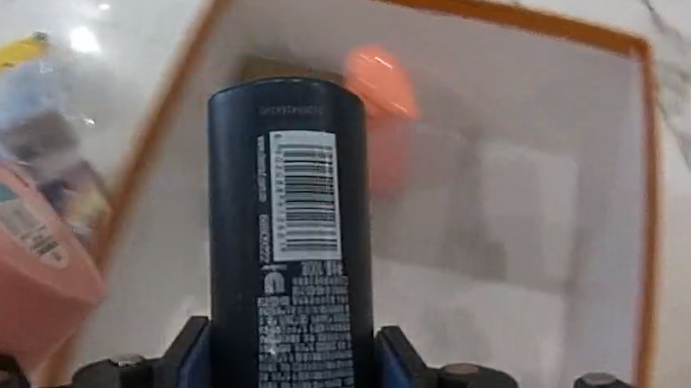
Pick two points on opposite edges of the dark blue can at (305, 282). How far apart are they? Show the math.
Real size ≈ 3.5 cm
Edge pixels: (211, 285), (370, 280)
Size in pixels = √((370 − 211)² + (285 − 280)²) = 159 px
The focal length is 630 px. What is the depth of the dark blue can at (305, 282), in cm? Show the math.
Depth = focal length × real size / size in pixels = 630 × 3.5 / 159 = 13.9 cm
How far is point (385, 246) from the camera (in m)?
0.35
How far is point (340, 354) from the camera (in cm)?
13.0
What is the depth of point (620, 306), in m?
0.24
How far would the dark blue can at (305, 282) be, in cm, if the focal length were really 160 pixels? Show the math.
Depth = focal length × real size / size in pixels = 160 × 3.5 / 159 = 3.5 cm
